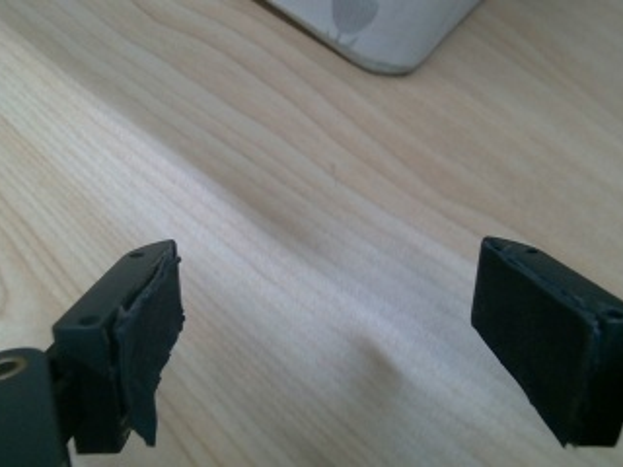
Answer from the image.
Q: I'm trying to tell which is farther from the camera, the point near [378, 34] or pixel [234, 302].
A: the point near [378, 34]
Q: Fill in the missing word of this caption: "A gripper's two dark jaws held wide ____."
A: Open
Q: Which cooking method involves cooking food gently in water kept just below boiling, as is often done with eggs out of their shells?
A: Poaching
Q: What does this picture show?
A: Two black gripper jaws are spread apart over a light wood-grain surface, with the rounded corner of a pale object at the top edge.
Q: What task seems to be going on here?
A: The task isn't clear, as the gripper is open and holding nothing.
